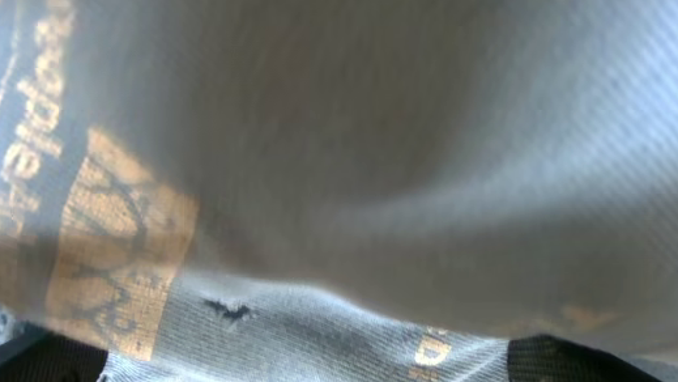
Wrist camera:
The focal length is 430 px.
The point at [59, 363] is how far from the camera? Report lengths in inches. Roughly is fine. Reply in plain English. Measured from the camera, the point at [59, 363] is 3 inches away.
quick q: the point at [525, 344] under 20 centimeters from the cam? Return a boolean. true
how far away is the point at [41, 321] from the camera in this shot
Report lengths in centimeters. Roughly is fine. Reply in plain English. In camera coordinates, the point at [41, 321] has a depth of 9 centimeters.
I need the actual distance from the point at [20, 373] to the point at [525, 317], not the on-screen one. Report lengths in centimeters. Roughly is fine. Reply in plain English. Taking depth into account, the point at [20, 373] and the point at [525, 317] are 10 centimeters apart.
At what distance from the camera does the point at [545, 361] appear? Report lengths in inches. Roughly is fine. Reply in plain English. The z-distance from the camera to the point at [545, 361] is 3 inches.
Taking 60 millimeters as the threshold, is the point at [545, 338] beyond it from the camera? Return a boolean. true
